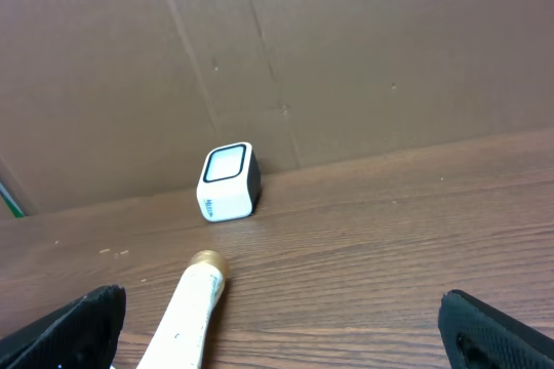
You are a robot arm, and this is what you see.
Centering the claw on the tube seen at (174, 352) means moving it 0.094 m to the left and 0.182 m down.
Only counting the approach direction, the tube is forward of the fingertip plane by 0.128 m.
